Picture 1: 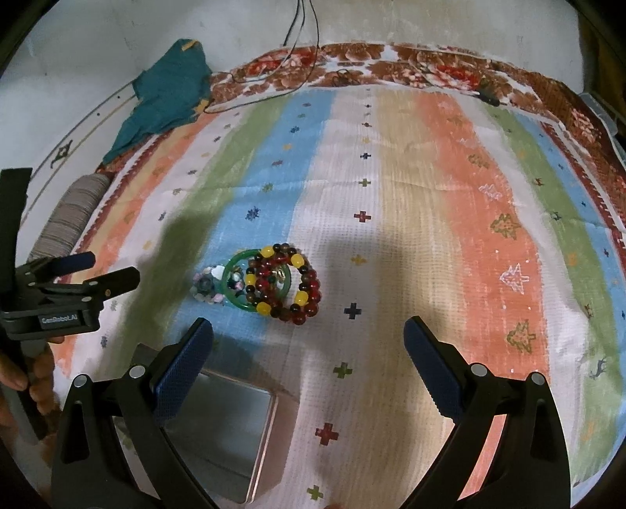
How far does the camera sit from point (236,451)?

11.0 cm

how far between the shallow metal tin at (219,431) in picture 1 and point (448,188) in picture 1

35.2 cm

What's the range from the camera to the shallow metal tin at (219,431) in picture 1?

12.0 cm

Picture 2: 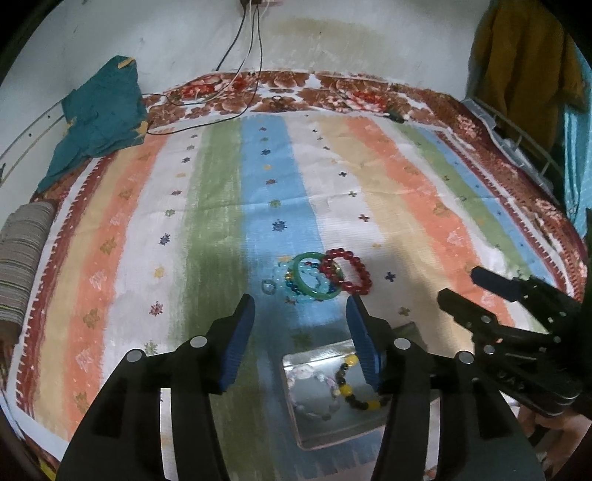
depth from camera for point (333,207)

38.3 cm

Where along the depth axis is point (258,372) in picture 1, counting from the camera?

20.4 cm

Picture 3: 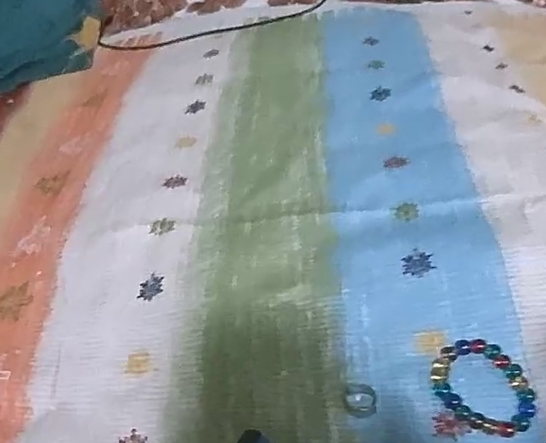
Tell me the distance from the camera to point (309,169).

43.4 cm

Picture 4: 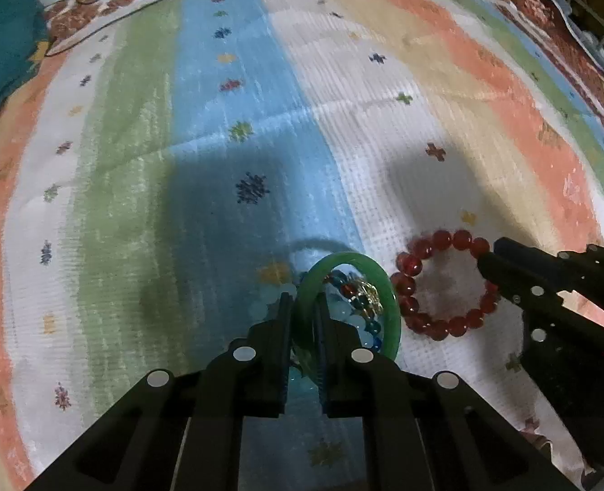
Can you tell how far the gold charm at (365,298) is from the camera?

15.9 cm

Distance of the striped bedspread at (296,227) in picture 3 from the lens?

38.6 cm

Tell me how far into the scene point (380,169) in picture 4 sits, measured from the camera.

18.4 cm

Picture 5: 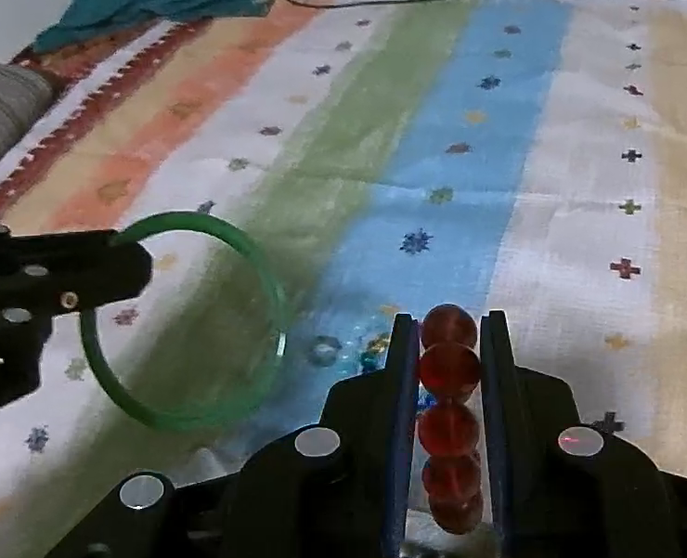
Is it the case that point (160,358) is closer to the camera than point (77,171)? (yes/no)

yes

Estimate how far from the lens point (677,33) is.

52.0 cm

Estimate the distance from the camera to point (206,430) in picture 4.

4.9 cm

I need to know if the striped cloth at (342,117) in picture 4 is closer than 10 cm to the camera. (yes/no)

no

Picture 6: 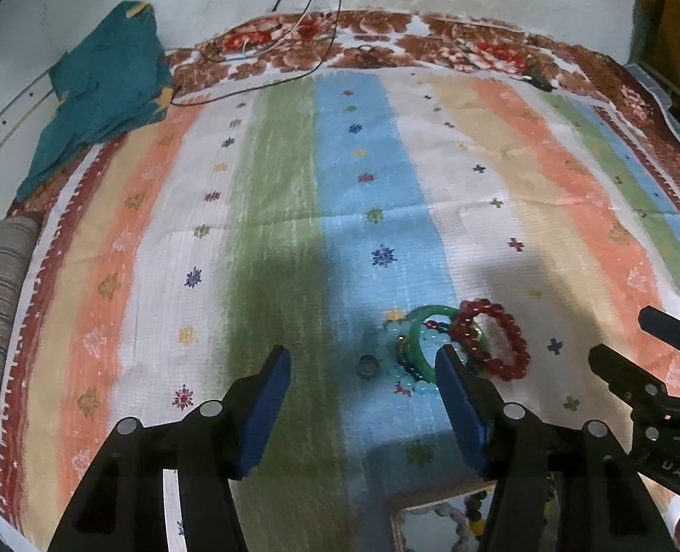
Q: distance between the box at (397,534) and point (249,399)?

12.0 cm

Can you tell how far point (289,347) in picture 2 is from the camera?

24.3 cm

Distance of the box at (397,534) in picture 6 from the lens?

11.5 cm

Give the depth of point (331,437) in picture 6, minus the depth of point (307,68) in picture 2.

-56.0 cm

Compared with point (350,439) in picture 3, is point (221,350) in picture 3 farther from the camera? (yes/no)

yes

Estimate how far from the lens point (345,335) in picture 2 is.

25.8 cm

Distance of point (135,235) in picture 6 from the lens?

31.5 cm

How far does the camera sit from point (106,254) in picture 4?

16.2 cm

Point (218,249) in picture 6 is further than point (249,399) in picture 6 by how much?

21.3 cm

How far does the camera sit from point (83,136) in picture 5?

62.6 cm

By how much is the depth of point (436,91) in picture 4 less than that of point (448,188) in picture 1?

6.3 cm

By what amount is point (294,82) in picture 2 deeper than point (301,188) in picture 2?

32.6 cm

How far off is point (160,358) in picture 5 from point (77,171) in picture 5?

31.2 cm

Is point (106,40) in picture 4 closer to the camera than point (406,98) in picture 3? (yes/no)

yes

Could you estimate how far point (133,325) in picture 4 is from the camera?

14.8 cm

